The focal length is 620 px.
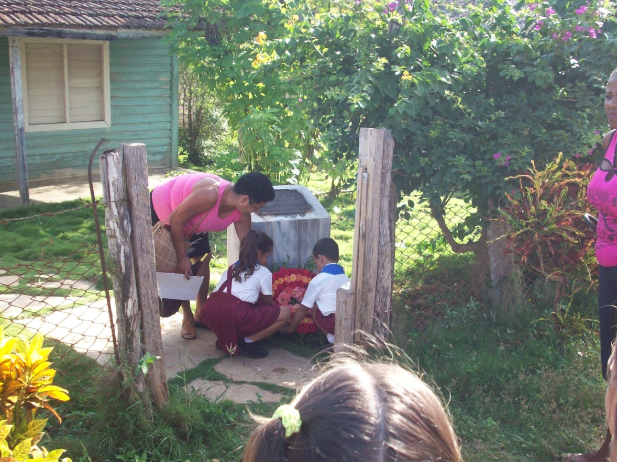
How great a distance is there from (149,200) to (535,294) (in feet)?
9.48

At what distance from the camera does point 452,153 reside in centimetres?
444

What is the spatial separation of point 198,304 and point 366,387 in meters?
3.88

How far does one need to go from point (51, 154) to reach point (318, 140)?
16.2 feet

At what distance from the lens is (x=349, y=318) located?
368cm

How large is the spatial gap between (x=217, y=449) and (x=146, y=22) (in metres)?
7.94

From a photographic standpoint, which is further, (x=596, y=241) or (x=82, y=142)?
(x=82, y=142)

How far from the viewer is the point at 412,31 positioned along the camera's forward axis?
14.2 feet

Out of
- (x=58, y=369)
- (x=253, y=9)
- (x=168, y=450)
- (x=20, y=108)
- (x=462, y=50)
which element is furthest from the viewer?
(x=20, y=108)

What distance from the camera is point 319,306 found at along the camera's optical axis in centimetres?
448

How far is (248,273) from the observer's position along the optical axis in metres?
4.48

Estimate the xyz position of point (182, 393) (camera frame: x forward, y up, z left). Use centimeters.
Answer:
(338, -89, 69)

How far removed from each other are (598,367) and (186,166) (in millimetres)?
9628

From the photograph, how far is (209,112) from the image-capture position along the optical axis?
12881mm

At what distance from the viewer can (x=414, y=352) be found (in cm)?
403

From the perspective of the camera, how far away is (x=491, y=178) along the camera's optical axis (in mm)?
4391

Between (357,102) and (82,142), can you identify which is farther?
(82,142)

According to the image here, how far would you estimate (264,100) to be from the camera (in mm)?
7564

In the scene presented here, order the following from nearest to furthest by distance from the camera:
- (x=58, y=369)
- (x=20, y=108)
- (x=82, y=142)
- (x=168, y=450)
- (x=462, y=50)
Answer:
1. (x=168, y=450)
2. (x=58, y=369)
3. (x=462, y=50)
4. (x=20, y=108)
5. (x=82, y=142)

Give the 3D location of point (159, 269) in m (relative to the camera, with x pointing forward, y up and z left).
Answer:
(4.39, -0.27, 1.05)

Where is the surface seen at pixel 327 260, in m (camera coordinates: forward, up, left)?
(4.70, -0.22, -0.14)

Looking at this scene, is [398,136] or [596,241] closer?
[596,241]

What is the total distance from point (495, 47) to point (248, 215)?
219cm
